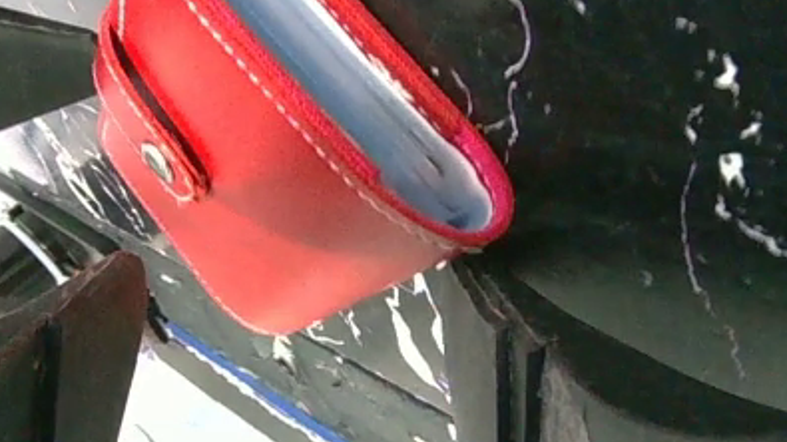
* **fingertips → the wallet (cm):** 3
